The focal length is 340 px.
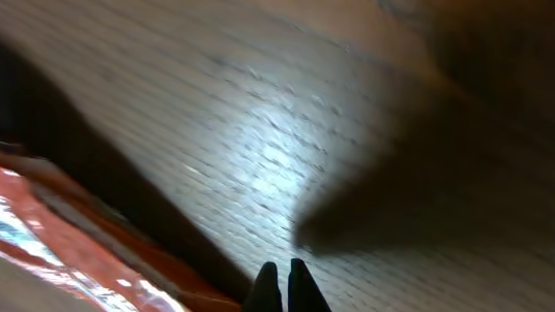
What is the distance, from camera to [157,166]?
11.0 cm

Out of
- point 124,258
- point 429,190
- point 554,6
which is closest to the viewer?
point 554,6

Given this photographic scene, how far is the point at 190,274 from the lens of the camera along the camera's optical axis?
11.6 cm

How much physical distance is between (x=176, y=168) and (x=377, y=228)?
64 mm

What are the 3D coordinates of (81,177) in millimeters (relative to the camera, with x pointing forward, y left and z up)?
(125, 74, -8)

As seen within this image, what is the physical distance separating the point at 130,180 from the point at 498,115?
110 millimetres

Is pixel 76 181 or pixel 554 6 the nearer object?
pixel 554 6

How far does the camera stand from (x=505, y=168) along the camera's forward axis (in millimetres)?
75

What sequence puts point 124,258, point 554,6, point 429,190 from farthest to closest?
point 124,258 → point 429,190 → point 554,6

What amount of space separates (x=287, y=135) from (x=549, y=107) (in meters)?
0.057

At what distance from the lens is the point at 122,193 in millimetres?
121

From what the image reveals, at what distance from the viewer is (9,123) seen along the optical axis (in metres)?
0.128

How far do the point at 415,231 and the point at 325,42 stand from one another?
0.177 ft

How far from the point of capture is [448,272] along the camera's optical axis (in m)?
0.089

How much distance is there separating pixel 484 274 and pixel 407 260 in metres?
0.019

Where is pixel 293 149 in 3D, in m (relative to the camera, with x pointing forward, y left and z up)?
(0.091, -0.004, 0.002)

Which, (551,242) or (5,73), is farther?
(5,73)

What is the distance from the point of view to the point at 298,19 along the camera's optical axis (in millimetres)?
79

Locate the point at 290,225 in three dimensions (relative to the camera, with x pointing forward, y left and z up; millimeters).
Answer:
(101, -4, -21)

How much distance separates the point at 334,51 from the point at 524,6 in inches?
1.45

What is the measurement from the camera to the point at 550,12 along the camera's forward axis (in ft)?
0.208

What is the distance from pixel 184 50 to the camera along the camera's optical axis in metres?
0.091

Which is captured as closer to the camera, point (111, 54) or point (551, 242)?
point (551, 242)
